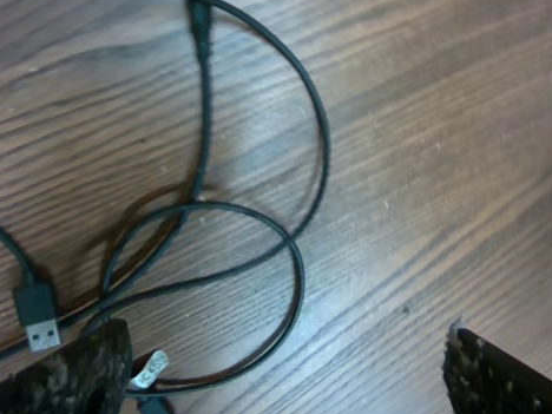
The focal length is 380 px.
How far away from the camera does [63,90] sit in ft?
0.55

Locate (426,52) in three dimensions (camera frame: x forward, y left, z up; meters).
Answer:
(0.193, -0.077, 0.080)

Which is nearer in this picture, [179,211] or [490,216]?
[179,211]

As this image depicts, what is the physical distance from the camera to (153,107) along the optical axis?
175 millimetres

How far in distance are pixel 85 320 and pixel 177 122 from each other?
106 mm

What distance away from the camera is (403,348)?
233 millimetres

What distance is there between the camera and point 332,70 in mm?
186

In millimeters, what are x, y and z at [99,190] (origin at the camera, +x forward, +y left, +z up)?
(178, 80, 8)

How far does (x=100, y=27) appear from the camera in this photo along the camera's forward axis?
0.537 feet

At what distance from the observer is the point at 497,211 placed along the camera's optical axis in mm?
224

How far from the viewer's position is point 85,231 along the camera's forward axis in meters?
0.18

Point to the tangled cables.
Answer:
(198,208)

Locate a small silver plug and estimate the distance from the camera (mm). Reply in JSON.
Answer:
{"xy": [151, 372], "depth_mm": 202}

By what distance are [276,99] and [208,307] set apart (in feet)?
0.36

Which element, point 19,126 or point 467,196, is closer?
point 19,126

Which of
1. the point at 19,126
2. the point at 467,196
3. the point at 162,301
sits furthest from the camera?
the point at 467,196

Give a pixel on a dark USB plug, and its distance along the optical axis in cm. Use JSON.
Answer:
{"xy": [37, 326], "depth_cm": 17.5}

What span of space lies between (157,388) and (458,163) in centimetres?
20.6

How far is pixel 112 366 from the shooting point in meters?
0.09

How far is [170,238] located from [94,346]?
108 millimetres
